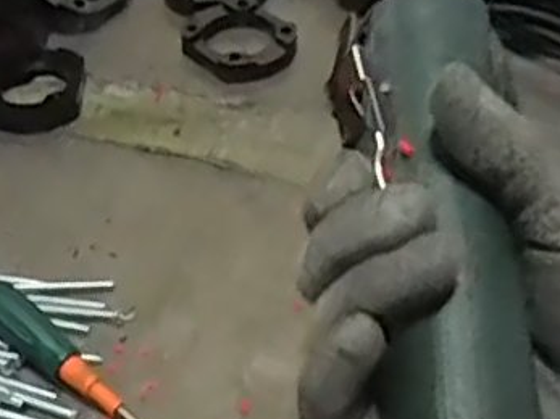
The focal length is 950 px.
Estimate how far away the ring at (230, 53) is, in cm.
49.3
